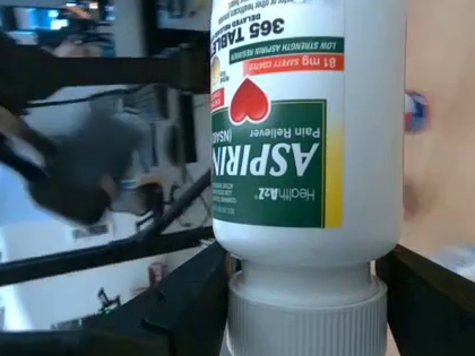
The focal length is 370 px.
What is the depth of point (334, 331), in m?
0.080
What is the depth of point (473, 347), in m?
0.063
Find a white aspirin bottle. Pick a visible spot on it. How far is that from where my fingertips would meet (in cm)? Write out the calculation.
Where the fingertips would meet: pixel (308, 254), depth ≈ 10.9 cm
White aspirin bottle: pixel (307, 40), depth ≈ 7.7 cm
Forward = object depth - fingertip depth = 7.7 - 10.9 = -3.2 cm
Right of the fingertips ≈ -0.3 cm
Down from the fingertips ≈ -5.0 cm
Distance = √(forward² + right² + down²) = √((-3.2)² + (-0.3)² + (-5.0)²) = 5.9 cm
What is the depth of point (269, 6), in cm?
7.9
